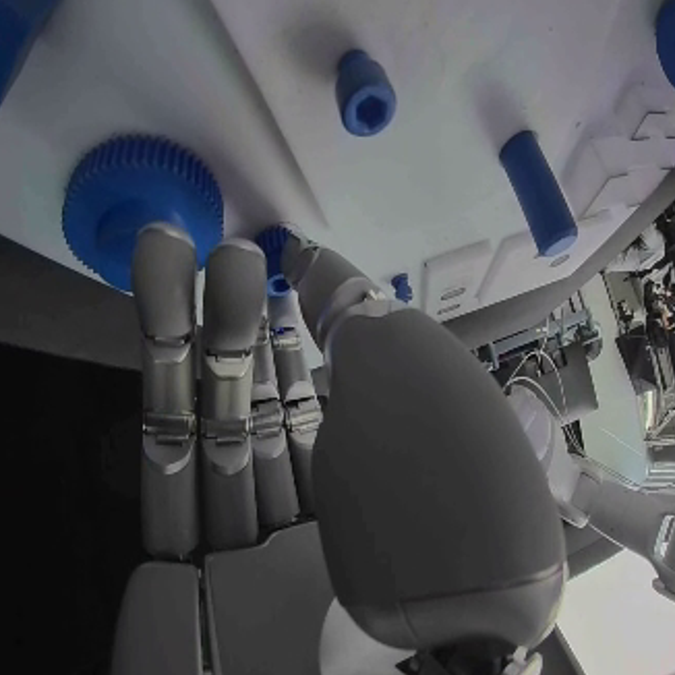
> Depth estimate for the point at (328, 98), please. Give it in centimeters. Roughly is fine.
6
> What distance separates the blue gear located at (137, 189) from the point at (255, 148) (centimeters)? Roughly is fine. (Use 'none' if it's out of view.)
4
> Length of the straight line joining the point at (524, 295) and the point at (531, 247) (centimeters)? Roughly is fine.
22
